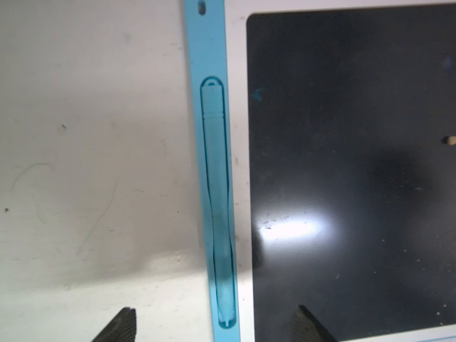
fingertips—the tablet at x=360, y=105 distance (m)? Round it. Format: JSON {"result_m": 0.11}
